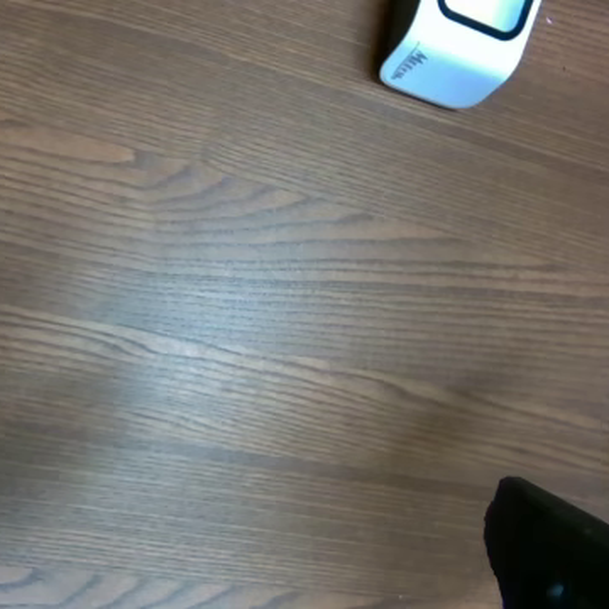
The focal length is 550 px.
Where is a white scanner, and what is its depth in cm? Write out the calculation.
Position in the image: (460, 39)
Opposite edges: (389, 54), (521, 54)
Size in the image = 521 - 389 = 132 px
Real size ≈ 9.3 cm
Distance from the camera = focal length · real size / size in the image = 550 · 9.3 / 132 = 38.8 cm
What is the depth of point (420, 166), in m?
0.440
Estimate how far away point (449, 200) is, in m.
0.444
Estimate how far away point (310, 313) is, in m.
0.407
